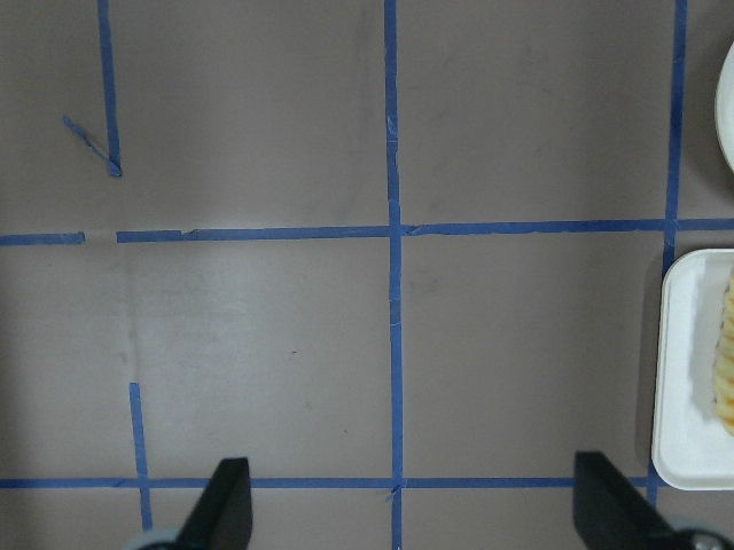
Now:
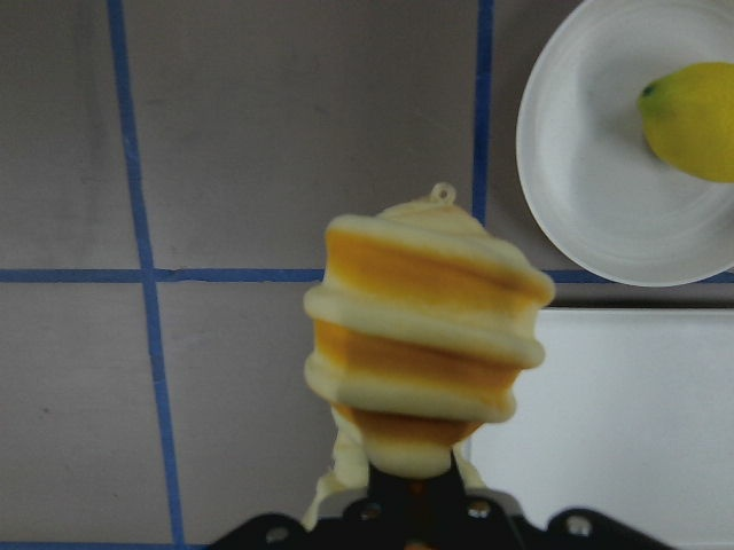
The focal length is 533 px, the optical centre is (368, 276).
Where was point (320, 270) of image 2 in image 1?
[539, 223]
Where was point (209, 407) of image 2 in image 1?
[436, 347]
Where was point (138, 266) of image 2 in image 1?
[387, 223]
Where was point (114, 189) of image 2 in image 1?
[374, 159]
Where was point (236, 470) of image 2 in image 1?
[455, 405]
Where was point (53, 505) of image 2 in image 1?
[290, 441]
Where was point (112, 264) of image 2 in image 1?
[367, 221]
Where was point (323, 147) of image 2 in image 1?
[548, 120]
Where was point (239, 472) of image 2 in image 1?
[457, 407]
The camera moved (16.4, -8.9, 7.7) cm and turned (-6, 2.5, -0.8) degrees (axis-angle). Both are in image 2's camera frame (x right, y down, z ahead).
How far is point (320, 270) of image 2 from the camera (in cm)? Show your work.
In image 1: (539, 223)
Lens distortion: small
Corrected for the turn = (539, 223) rotated by (6, -2.5, 0.8) degrees = (517, 169)
Disparity in x = 517 - 320 = 197 px
Pixels from centre = 517 - 368 = 149 px
Depth = (focal length · move right - pixels from centre · move ahead) / disparity = (533 · 16.4 - 149 · 7.7) / 197 = (8741.2 - 1147.3) / 197 = 7593.9 / 197 = 38.5 cm
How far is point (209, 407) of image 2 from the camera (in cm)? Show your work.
In image 1: (436, 347)
Lens distortion: small
Corrected for the turn = (436, 347) rotated by (6, -2.5, 0.8) degrees = (411, 291)
Disparity in x = 411 - 209 = 202 px
Pixels from centre = 411 - 368 = 43 px
Depth = (focal length · move right - pixels from centre · move ahead) / disparity = (533 · 16.4 - 43 · 7.7) / 202 = (8741.2 - 331.1) / 202 = 8410.1 / 202 = 41.6 cm
